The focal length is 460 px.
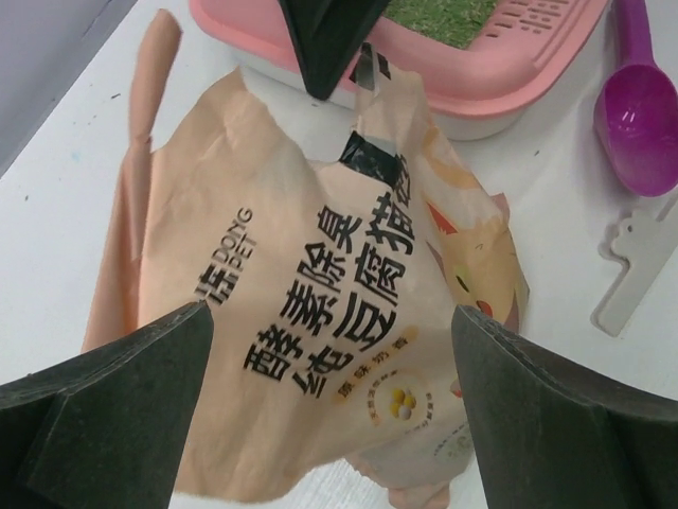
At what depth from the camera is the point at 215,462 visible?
0.600 ft

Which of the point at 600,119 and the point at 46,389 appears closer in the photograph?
the point at 46,389

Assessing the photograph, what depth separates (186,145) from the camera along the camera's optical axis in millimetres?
203

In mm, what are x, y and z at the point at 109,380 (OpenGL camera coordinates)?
(-44, -24, -87)

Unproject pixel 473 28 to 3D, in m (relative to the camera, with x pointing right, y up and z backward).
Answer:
(0.132, 0.223, -0.451)

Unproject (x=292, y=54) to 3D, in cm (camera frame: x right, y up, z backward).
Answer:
(-3.9, 16.9, -39.0)

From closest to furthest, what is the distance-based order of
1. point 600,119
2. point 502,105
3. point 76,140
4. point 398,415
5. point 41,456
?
point 41,456, point 398,415, point 502,105, point 600,119, point 76,140

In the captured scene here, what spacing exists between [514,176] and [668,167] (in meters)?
0.113

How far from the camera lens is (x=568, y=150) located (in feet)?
1.312

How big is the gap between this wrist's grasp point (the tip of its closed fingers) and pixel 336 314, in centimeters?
5.6

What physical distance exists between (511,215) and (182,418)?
13.25 inches

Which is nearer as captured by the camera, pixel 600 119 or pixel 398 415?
pixel 398 415

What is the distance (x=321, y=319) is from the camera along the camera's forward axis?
7.92 inches

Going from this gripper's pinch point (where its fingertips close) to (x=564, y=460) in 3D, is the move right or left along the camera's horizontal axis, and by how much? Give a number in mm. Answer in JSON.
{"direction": "right", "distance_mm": 37}

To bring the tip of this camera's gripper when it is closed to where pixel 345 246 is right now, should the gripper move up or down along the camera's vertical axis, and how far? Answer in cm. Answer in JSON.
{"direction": "up", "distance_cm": 2.2}

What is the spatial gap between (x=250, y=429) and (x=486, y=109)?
27.4 centimetres

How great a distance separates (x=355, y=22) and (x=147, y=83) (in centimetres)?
10.2

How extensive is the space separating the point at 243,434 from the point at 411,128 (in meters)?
0.186

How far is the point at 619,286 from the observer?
34.8 centimetres

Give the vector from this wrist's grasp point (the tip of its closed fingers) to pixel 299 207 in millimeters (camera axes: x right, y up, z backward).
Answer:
(-16, 40, -61)

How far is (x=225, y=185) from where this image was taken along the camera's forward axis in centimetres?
20.2

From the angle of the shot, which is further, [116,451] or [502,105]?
[502,105]

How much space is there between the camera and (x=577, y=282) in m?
0.361

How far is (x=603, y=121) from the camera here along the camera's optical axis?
1.168 feet

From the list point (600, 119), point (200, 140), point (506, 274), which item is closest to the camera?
point (200, 140)

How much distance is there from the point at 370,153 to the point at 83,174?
1.325ft

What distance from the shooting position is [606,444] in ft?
0.194
